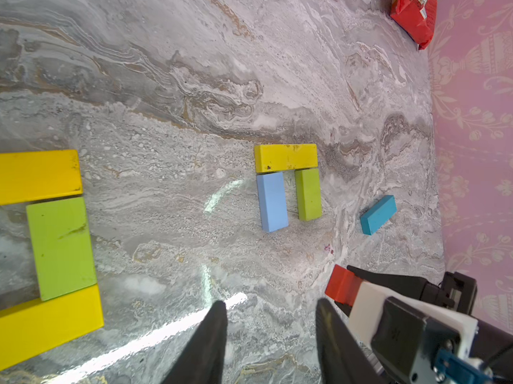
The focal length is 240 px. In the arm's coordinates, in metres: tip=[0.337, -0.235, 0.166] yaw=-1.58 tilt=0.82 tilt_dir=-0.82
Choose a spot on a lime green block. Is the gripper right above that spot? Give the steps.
Lime green block: at (59, 225)
Going straight down, the gripper lands at: (168, 243)
Error right in the picture ≈ -0.074 m
Error up in the picture ≈ 0.023 m
Picture right, in the arm's axes = (cos(yaw), sin(yaw)) = (cos(-1.58), sin(-1.58)) = (-0.009, -1.000)
Picture up, in the arm's axes = (-sin(yaw), cos(yaw)) = (1.000, -0.009)
Move = error right × picture right + error up × picture up = -0.074 × (-0.009, -1.000) + 0.023 × (1.000, -0.009) = (0.024, 0.074) m
Target = tip + move = (0.337, -0.235) + (0.024, 0.074) = (0.361, -0.161) m
Distance to move = √(0.024² + 0.074²) = 0.078 m
Lined up (within 0.02 m)? 0.078 ≥ 0.02, so no
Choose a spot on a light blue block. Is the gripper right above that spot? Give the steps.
Light blue block: at (271, 182)
Going straight down, the gripper lands at: (168, 243)
Error right in the picture ≈ 0.105 m
Error up in the picture ≈ 0.053 m
Picture right, in the arm's axes = (cos(yaw), sin(yaw)) = (cos(-1.58), sin(-1.58)) = (-0.009, -1.000)
Picture up, in the arm's axes = (-sin(yaw), cos(yaw)) = (1.000, -0.009)
Move = error right × picture right + error up × picture up = 0.105 × (-0.009, -1.000) + 0.053 × (1.000, -0.009) = (0.052, -0.105) m
Target = tip + move = (0.337, -0.235) + (0.052, -0.105) = (0.389, -0.340) m
Distance to move = √(0.052² + (-0.105)²) = 0.117 m
Lined up (within 0.02 m)? 0.117 ≥ 0.02, so no
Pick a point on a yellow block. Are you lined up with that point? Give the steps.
Yellow block: at (16, 333)
Going straight down, the gripper lands at: (168, 243)
Error right in the picture ≈ -0.093 m
Error up in the picture ≈ -0.037 m
Picture right, in the arm's axes = (cos(yaw), sin(yaw)) = (cos(-1.58), sin(-1.58)) = (-0.009, -1.000)
Picture up, in the arm's axes = (-sin(yaw), cos(yaw)) = (1.000, -0.009)
Move = error right × picture right + error up × picture up = -0.093 × (-0.009, -1.000) + (-0.037) × (1.000, -0.009) = (-0.036, 0.093) m
Target = tip + move = (0.337, -0.235) + (-0.036, 0.093) = (0.301, -0.142) m
Distance to move = √((-0.036)² + 0.093²) = 0.100 m
Lined up (within 0.02 m)? 0.100 ≥ 0.02, so no
